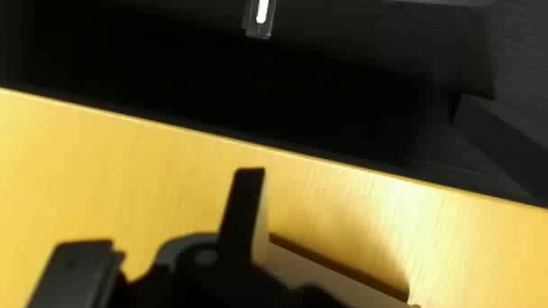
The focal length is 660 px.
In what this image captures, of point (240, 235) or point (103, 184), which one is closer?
point (240, 235)

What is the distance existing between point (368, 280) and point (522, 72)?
0.682 metres

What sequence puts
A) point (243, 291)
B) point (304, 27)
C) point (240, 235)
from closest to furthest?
point (243, 291) → point (240, 235) → point (304, 27)

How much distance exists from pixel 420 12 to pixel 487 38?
0.121m

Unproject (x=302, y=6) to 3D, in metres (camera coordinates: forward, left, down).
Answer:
(1.036, -0.046, -0.233)

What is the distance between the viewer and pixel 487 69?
1064mm

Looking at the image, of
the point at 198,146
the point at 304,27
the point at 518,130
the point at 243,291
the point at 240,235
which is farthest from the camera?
the point at 304,27

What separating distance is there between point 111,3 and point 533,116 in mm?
708

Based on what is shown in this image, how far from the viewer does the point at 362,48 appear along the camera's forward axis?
3.464 ft

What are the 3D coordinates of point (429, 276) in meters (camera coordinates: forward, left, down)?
(0.522, -0.123, 0.097)

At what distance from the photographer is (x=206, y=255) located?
0.117 metres

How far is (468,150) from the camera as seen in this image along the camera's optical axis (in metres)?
1.100

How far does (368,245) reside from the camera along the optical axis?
513 millimetres

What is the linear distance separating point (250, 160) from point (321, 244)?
87 millimetres

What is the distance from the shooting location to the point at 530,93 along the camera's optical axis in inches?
42.30

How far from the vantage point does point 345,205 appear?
1.650 ft

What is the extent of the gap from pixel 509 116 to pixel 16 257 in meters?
0.751

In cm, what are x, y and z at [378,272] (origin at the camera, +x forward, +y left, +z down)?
(52.0, -8.3, 9.3)

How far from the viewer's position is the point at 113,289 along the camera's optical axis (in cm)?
10.9

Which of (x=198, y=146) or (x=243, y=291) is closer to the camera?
(x=243, y=291)

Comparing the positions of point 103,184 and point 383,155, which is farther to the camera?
point 383,155

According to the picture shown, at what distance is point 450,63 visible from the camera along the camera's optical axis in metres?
1.063

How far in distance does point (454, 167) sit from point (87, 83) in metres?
0.619
